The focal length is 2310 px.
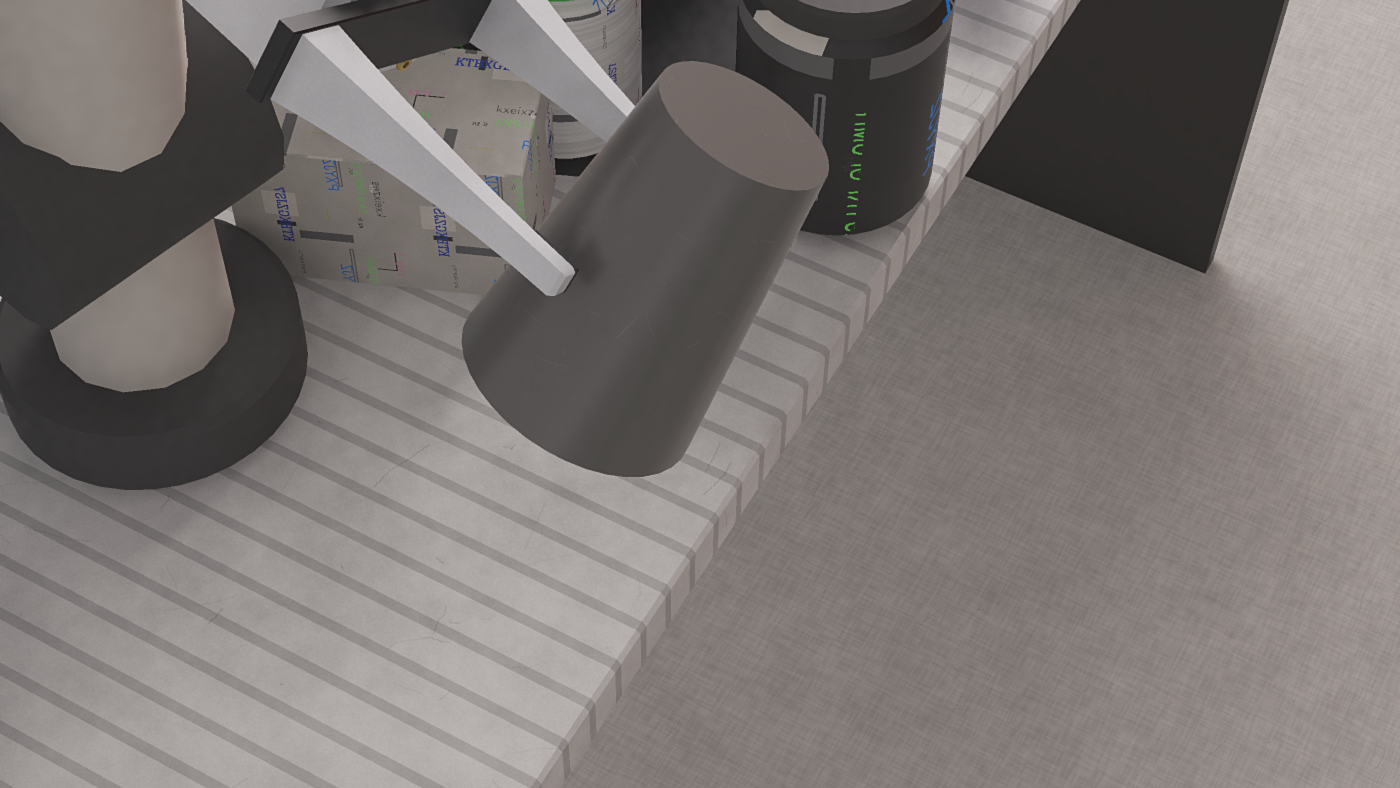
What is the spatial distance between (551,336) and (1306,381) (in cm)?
146.4

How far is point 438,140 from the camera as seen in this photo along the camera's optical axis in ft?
1.896

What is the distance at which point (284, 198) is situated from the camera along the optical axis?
3.157 ft

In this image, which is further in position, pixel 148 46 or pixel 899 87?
pixel 899 87

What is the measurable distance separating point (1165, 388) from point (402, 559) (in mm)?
1142

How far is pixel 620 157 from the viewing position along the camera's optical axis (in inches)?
22.54

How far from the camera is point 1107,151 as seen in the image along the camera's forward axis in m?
1.966

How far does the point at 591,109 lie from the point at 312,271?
1.258ft

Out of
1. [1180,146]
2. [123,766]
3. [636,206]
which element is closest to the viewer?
[636,206]

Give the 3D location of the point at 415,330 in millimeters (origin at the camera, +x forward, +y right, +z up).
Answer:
(987, -121, 27)

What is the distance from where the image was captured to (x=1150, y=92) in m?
1.893

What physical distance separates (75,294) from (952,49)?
451mm

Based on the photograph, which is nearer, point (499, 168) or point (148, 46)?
point (148, 46)

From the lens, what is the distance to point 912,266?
79.32 inches

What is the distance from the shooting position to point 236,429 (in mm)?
925

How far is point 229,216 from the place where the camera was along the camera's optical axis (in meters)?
1.024

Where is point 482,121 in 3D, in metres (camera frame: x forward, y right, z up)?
(0.952, -0.089, 0.112)
